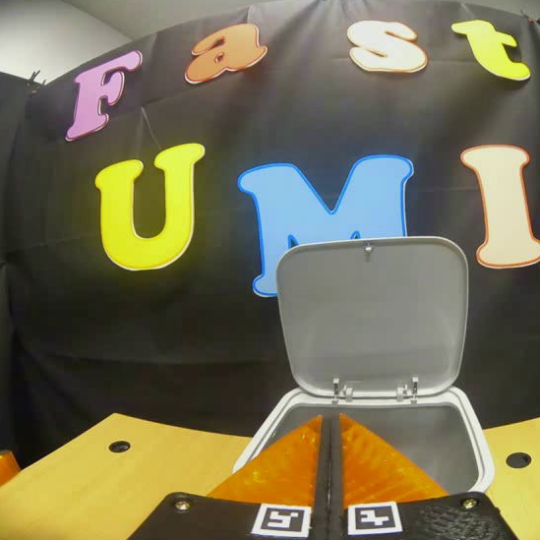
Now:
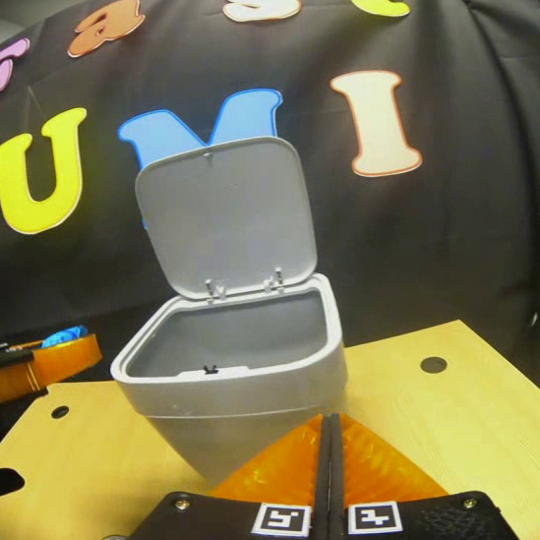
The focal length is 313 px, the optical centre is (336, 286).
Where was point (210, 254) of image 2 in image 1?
[344, 350]
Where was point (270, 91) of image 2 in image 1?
[402, 160]
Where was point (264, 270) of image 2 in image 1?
[399, 377]
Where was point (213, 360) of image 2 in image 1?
hidden
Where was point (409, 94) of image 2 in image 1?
[535, 175]
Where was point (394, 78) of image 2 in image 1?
[523, 155]
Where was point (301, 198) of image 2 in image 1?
[457, 307]
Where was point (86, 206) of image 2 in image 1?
[194, 254]
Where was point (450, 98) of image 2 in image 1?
out of view
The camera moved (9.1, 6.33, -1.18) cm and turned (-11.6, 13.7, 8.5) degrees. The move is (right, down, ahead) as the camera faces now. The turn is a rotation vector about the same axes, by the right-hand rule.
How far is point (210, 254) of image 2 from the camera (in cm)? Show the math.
In image 1: (344, 350)
Lens distortion: too large to triangulate
Depth ≈ 36.9 cm
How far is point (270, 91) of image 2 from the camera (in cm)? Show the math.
In image 1: (402, 160)
Lens distortion: too large to triangulate
Depth ≈ 53.2 cm
